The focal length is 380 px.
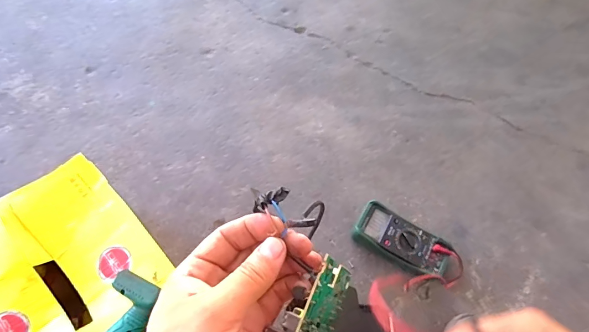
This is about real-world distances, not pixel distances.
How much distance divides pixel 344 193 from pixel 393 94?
34.2 centimetres

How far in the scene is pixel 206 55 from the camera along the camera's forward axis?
1090 millimetres

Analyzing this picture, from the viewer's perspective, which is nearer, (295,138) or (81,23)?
(295,138)

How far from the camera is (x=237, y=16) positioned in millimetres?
1180

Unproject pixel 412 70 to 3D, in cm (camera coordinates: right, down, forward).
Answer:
(33.7, -27.0, 109.1)

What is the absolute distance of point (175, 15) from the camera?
1.163m

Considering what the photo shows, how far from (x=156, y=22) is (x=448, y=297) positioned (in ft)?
3.469

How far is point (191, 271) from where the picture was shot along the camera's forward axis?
23.6 centimetres

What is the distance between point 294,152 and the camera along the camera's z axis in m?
0.936

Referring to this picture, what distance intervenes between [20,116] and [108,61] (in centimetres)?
25.2

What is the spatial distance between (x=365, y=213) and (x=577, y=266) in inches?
18.36

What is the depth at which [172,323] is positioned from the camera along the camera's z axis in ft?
0.645

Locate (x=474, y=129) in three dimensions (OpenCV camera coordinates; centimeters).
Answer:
(47.8, -9.7, 101.4)

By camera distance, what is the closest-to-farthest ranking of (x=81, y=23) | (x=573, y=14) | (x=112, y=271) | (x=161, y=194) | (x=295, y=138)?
(x=112, y=271)
(x=161, y=194)
(x=295, y=138)
(x=81, y=23)
(x=573, y=14)

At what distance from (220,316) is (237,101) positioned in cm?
86.4

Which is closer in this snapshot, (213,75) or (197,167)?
(197,167)

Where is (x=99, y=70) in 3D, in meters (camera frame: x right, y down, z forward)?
(-0.517, -0.252, 1.020)

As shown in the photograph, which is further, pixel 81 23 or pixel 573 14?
pixel 573 14

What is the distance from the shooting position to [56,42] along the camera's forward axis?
1.057 m

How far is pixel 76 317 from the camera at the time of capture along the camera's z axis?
55.4cm

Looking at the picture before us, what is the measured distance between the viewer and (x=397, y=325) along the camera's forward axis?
759 mm

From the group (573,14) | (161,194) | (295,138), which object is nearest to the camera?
(161,194)

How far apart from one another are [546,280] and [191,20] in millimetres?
1138
